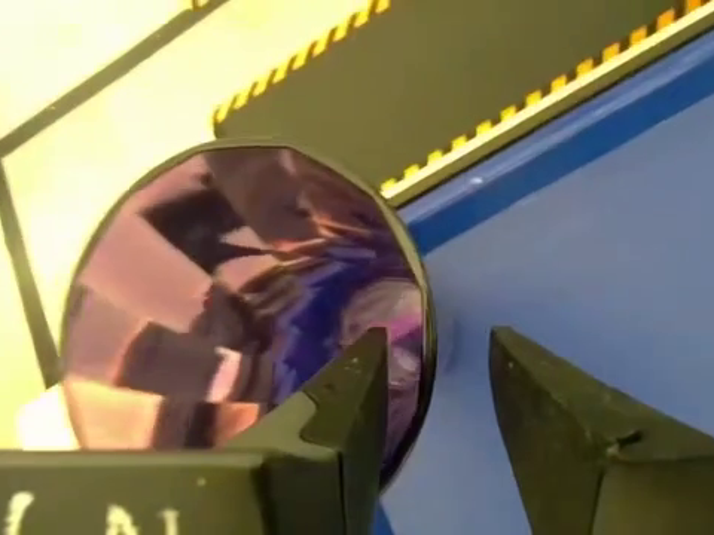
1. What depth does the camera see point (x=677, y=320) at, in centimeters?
21.1
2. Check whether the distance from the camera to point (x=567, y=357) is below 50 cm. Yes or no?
yes
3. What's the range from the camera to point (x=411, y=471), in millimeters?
243
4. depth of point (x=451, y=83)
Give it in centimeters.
26.2
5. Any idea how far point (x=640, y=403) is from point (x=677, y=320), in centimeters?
18.0
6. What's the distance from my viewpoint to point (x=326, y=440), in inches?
2.3
